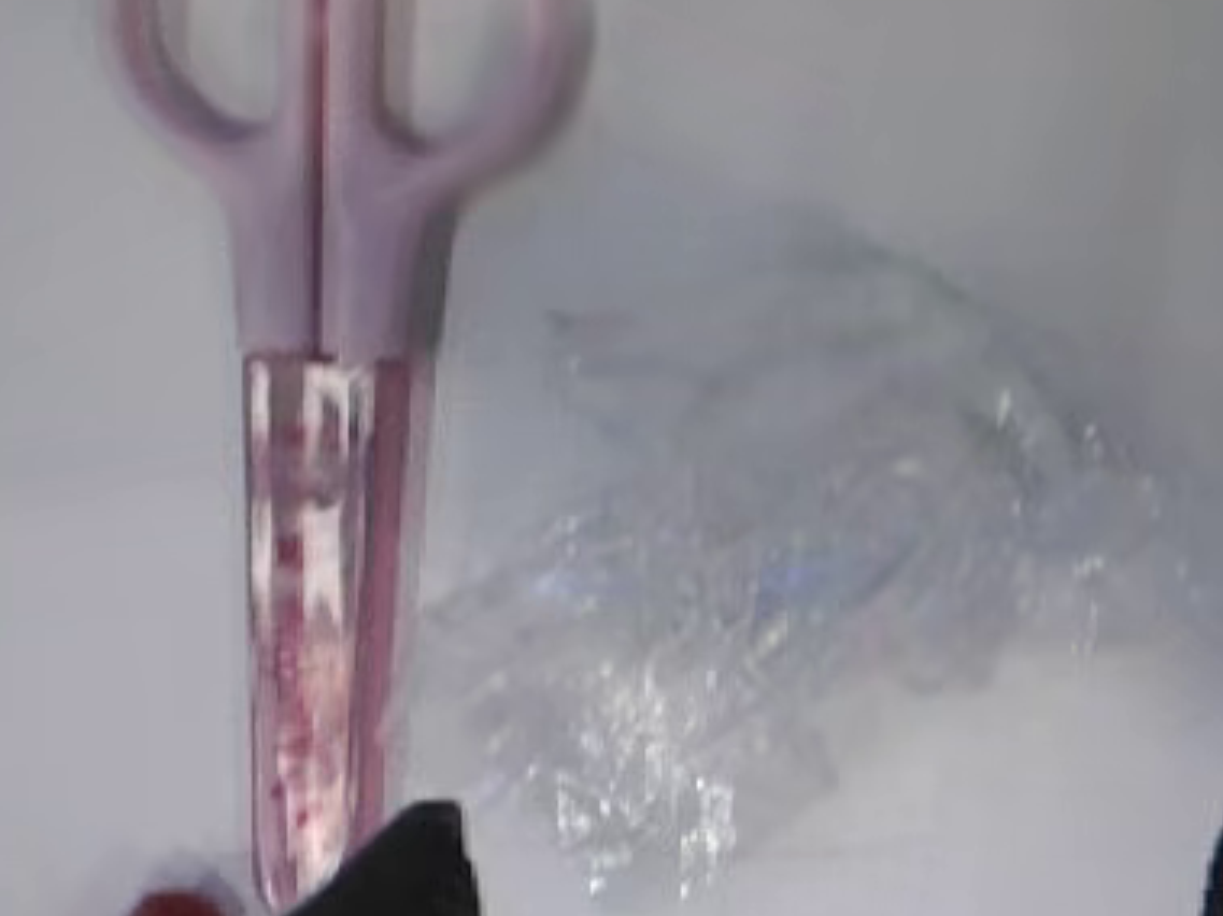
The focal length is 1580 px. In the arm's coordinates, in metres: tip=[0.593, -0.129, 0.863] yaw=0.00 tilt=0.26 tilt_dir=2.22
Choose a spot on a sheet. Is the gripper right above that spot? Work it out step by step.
Sheet: at (811, 604)
Where the gripper would land: (908, 599)
Gap right in the image ≈ -0.012 m
Gap up in the image ≈ -0.001 m
Image right, in the arm's axes = (cos(yaw), sin(yaw)) = (cos(0.00), sin(0.00)) = (1.000, 0.000)
Image up, in the arm's axes = (-sin(yaw), cos(yaw)) = (0.000, 1.000)
Move = gap right × image right + gap up × image up = -0.012 × (1.000, 0.000) + (-0.001) × (0.000, 1.000) = (-0.012, -0.001) m
Target = tip + move = (0.593, -0.129) + (-0.012, -0.001) = (0.581, -0.130) m
Length of the move = √((-0.012)² + (-0.001)²) = 0.012 m
Lined up (within 0.02 m)? 0.012 < 0.02, so yes
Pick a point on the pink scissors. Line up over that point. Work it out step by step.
Pink scissors: at (327, 440)
Where the gripper would land: (908, 599)
Gap right in the image ≈ -0.069 m
Gap up in the image ≈ 0.018 m
Image right, in the arm's axes = (cos(yaw), sin(yaw)) = (cos(0.00), sin(0.00)) = (1.000, 0.000)
Image up, in the arm's axes = (-sin(yaw), cos(yaw)) = (0.000, 1.000)
Move = gap right × image right + gap up × image up = -0.069 × (1.000, 0.000) + 0.018 × (0.000, 1.000) = (-0.069, 0.018) m
Target = tip + move = (0.593, -0.129) + (-0.069, 0.018) = (0.524, -0.111) m
Length of the move = √((-0.069)² + 0.018²) = 0.071 m
Lined up before moving (within 0.02 m)? 0.071 ≥ 0.02, so no
